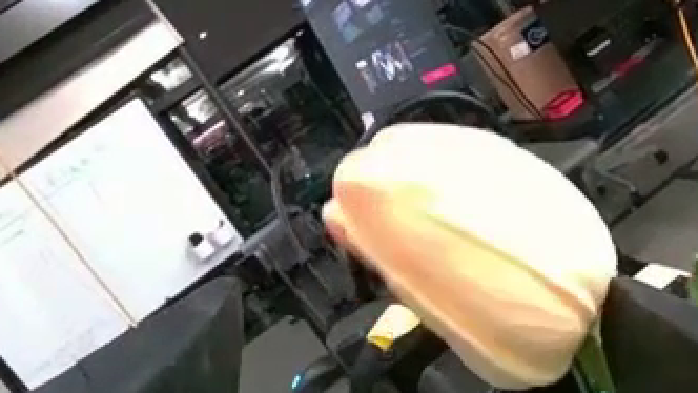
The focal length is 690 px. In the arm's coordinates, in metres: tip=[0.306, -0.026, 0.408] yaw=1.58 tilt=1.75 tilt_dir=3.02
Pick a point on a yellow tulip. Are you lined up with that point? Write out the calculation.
Yellow tulip: at (474, 228)
Going straight down, the gripper lands at: (439, 304)
Offset right in the picture ≈ 0.011 m
Offset up in the picture ≈ -0.003 m
Picture right, in the arm's axes = (cos(yaw), sin(yaw)) = (cos(1.58), sin(1.58)) = (-0.009, 1.000)
Picture up, in the arm's axes = (-sin(yaw), cos(yaw)) = (-1.000, -0.009)
Move = offset right · picture right + offset up · picture up = 0.011 · (-0.009, 1.000) + (-0.003) · (-1.000, -0.009) = (0.003, 0.011) m
New position = tip + move = (0.306, -0.026) + (0.003, 0.011) = (0.309, -0.015) m
Distance to move = √(0.003² + 0.011²) = 0.011 m
Lined up (within 0.02 m)? 0.011 < 0.02, so yes
